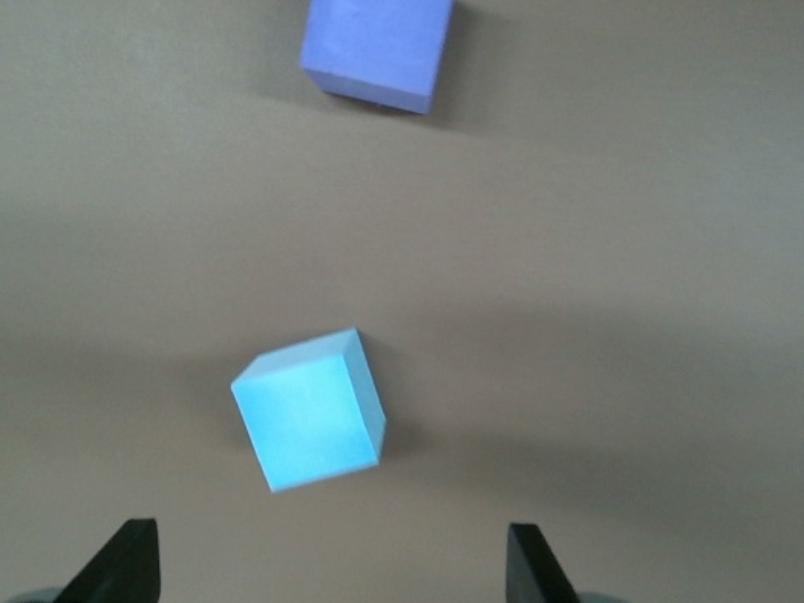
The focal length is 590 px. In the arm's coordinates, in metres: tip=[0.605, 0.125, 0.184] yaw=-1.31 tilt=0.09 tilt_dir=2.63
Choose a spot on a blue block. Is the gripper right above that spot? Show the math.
Blue block: at (382, 3)
Going straight down, the gripper lands at: (371, 382)
Offset right in the image ≈ 0.008 m
Offset up in the image ≈ 0.178 m
Image right, in the arm's axes = (cos(yaw), sin(yaw)) = (cos(-1.31), sin(-1.31)) = (0.258, -0.966)
Image up, in the arm's axes = (-sin(yaw), cos(yaw)) = (0.966, 0.258)
Move = offset right × image right + offset up × image up = 0.008 × (0.258, -0.966) + 0.178 × (0.966, 0.258) = (0.174, 0.038) m
Goal = tip + move = (0.605, 0.125) + (0.174, 0.038) = (0.779, 0.163) m
Distance to move = √(0.174² + 0.038²) = 0.178 m
Lined up (within 0.02 m)? 0.178 ≥ 0.02, so no
